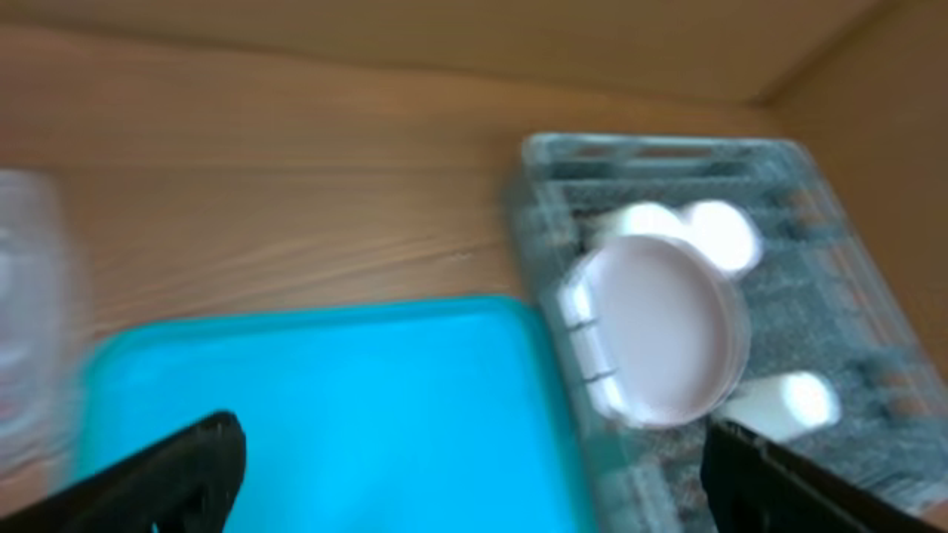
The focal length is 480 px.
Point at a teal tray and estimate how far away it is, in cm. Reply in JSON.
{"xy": [396, 400], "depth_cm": 46.4}
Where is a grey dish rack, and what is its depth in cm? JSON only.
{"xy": [827, 320], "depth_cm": 70.6}
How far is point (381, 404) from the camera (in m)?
0.458
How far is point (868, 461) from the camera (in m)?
0.627
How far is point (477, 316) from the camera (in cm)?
53.4
